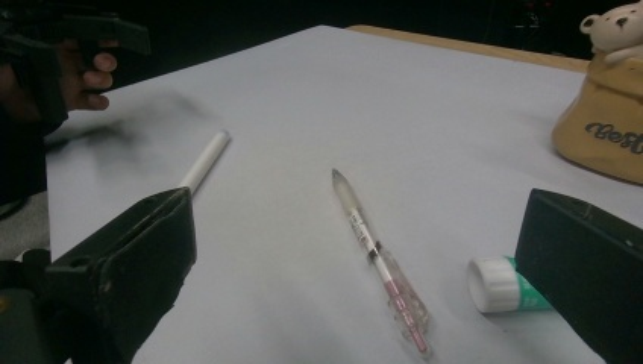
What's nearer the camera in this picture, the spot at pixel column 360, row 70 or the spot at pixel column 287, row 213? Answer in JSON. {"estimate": "spot at pixel column 287, row 213"}
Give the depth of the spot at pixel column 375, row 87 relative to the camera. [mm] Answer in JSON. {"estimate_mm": 390}
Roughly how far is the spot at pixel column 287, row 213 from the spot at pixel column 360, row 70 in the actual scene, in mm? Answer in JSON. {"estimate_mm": 278}
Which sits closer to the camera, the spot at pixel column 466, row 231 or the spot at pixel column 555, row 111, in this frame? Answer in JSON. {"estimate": "spot at pixel column 466, row 231"}
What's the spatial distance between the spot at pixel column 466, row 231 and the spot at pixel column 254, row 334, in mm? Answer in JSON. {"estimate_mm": 136}
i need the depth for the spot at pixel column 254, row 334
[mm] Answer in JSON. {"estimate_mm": 167}
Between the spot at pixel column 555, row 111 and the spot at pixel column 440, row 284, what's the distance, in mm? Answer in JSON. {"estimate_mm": 227}
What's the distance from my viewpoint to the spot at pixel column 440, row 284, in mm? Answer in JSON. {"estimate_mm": 175}
